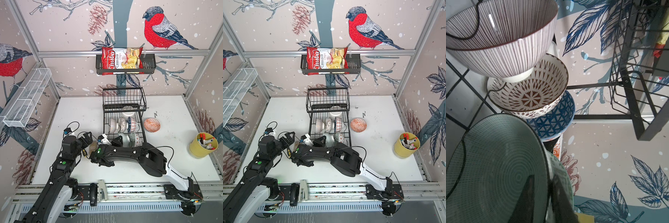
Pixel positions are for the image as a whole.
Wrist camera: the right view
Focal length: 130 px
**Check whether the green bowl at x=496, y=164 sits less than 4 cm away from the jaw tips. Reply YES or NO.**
NO

